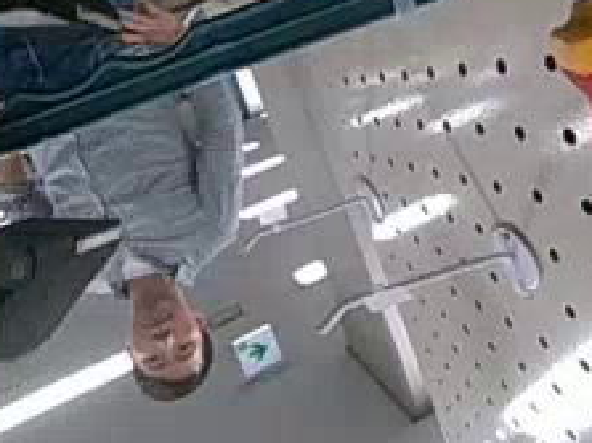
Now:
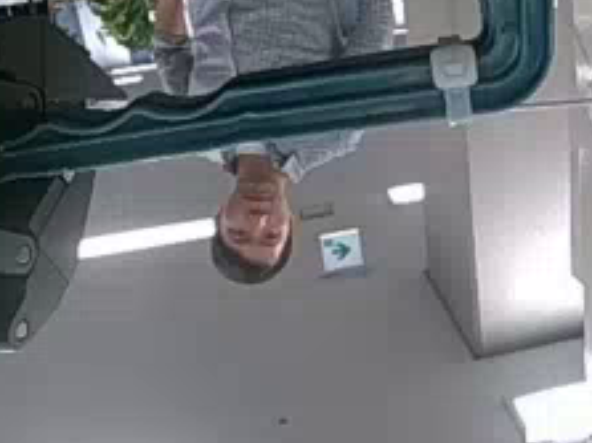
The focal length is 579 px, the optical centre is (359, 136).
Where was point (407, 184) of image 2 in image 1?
[308, 263]
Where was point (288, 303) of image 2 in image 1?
[214, 425]
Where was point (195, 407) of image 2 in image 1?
out of view
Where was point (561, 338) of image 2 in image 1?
hidden
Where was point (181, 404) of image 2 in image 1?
out of view
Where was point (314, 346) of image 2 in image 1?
out of view
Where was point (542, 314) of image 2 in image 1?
hidden
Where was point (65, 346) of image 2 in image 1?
out of view
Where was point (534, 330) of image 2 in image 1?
hidden
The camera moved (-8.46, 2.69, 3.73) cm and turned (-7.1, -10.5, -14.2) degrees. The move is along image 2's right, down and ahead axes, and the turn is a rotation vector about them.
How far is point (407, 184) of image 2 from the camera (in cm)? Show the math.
In image 1: (308, 263)
Lens distortion: small
Corrected for the turn = (308, 263) rotated by (7.1, 10.5, 14.2) degrees = (393, 187)
Shift in x = 393 - 407 = -14 px
Pixels from centre = 393 - 359 = 34 px
Depth = (focal length * move right - pixels from centre * move ahead) / shift = (579 * (-8.46) - 34 * 3.73) / (-14) = (-4898.34 - 126.82) / (-14) = -5025.16 / (-14) = 358.9 cm
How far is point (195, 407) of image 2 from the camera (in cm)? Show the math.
In image 1: out of view, so can't triangulate
Estimated depth ≈ 250.2 cm
